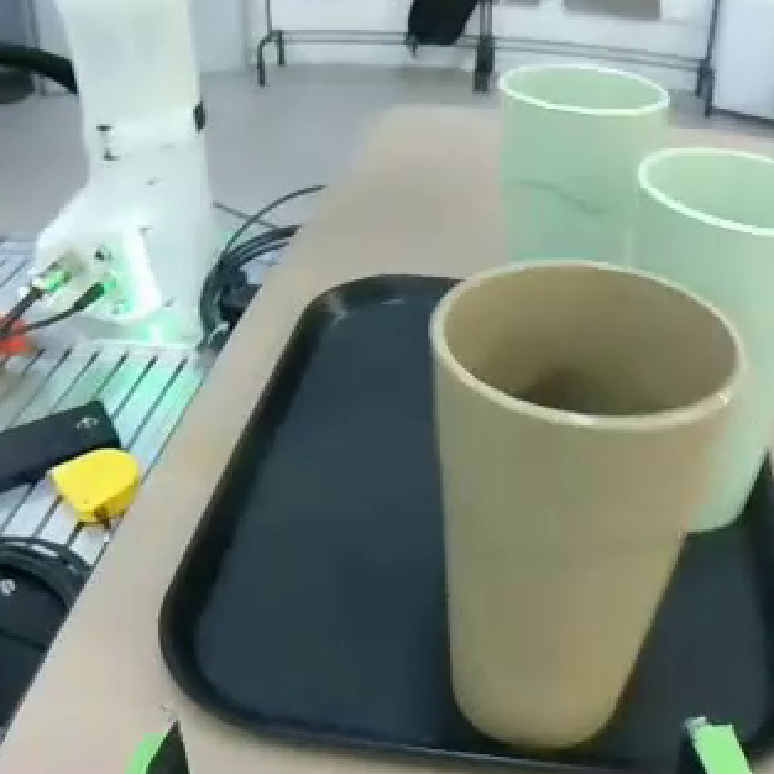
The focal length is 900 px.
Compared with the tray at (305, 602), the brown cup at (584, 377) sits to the right in the photo.
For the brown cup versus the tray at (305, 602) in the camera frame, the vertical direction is up.
